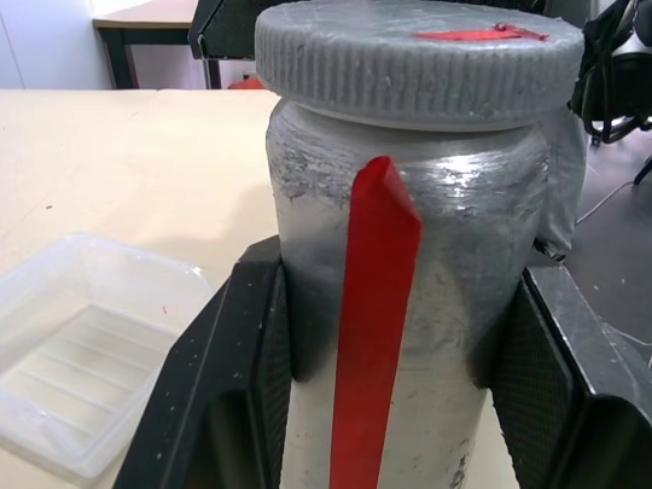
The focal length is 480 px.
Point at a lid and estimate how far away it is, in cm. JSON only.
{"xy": [365, 60], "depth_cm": 5.7}
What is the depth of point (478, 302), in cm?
7.0
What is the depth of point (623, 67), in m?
0.34
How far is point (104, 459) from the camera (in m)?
0.20
